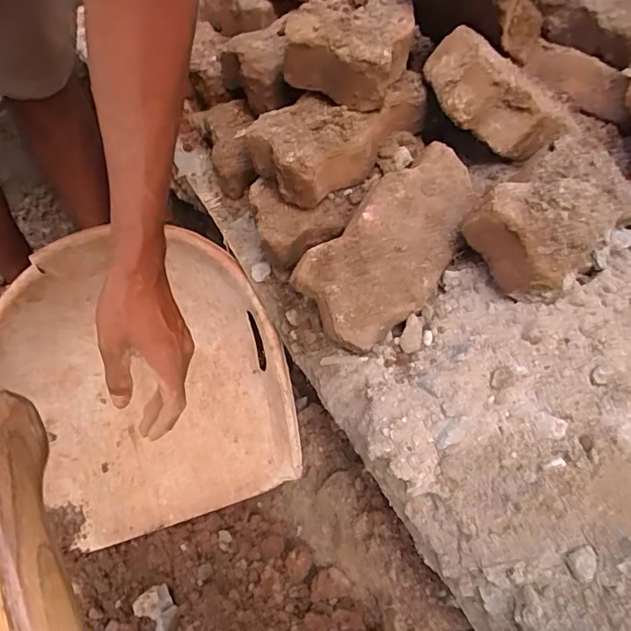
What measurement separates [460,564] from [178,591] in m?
0.37

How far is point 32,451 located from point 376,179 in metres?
0.44

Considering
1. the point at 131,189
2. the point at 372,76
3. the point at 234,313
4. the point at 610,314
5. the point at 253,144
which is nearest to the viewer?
the point at 131,189

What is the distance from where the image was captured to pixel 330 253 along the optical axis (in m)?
0.48

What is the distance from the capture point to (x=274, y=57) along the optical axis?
0.58 meters

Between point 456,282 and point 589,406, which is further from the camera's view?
point 456,282

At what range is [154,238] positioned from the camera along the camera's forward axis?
41.9 cm

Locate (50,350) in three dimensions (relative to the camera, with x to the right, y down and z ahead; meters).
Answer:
(-0.398, 0.052, 0.745)

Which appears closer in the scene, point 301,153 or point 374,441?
point 374,441

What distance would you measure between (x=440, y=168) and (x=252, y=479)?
455mm

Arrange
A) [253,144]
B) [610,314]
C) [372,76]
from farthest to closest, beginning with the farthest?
[253,144] → [372,76] → [610,314]

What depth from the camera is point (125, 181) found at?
39.7cm

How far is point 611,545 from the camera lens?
39.1cm

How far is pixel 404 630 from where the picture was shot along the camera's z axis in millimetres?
521

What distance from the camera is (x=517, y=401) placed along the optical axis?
439mm

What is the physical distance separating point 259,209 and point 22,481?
1.300 feet

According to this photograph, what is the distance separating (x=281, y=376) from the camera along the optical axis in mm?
636

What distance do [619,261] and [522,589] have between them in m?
0.31

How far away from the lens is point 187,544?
0.65m

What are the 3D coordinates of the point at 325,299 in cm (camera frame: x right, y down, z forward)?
(1.0, -1.5, 48.5)

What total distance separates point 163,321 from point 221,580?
389 mm

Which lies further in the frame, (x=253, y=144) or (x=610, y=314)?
(x=253, y=144)

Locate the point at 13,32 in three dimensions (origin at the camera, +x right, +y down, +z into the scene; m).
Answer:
(-0.282, -0.264, 0.473)
